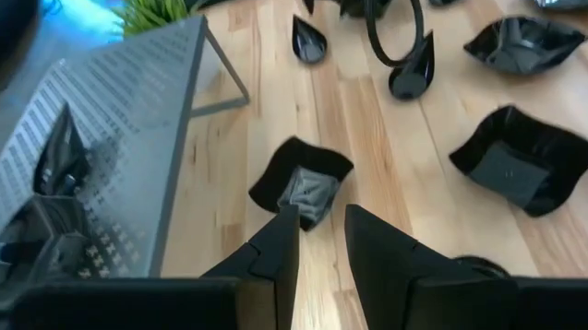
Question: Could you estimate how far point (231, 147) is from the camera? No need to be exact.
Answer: 398 millimetres

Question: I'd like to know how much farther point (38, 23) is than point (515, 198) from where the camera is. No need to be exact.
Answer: 2765 millimetres

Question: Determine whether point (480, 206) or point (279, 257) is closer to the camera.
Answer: Point (279, 257)

